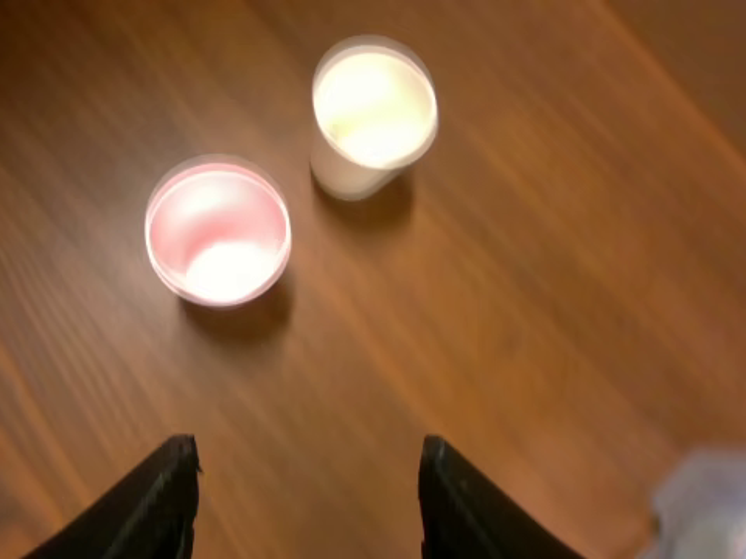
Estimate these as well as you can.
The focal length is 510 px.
Q: does the gripper need to shift right to line up with the pink bowl at (215, 215)
Reply YES or NO.
A: NO
